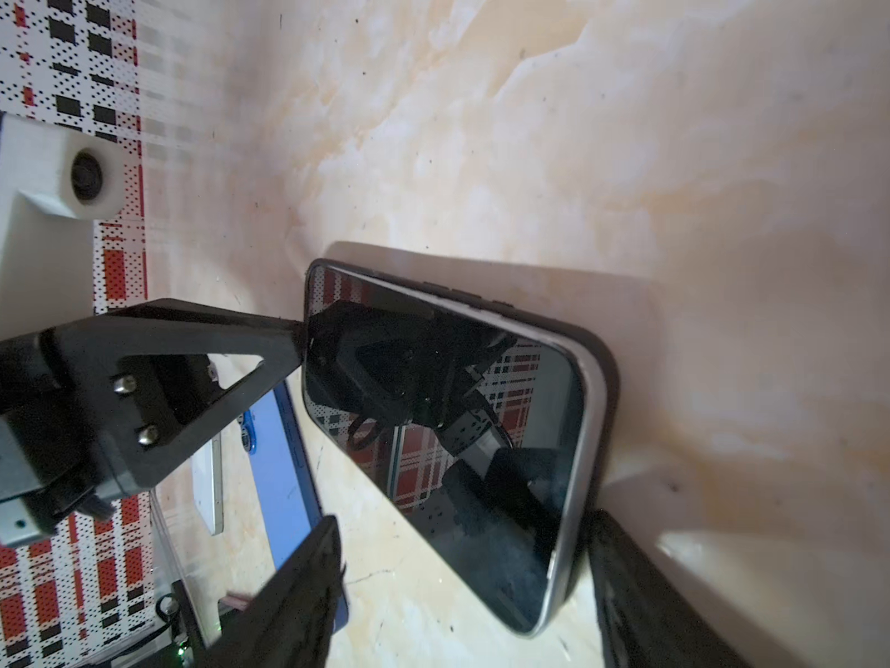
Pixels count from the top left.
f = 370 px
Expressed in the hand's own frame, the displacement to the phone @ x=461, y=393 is 0 cm to the right, 2 cm up and 3 cm forward.
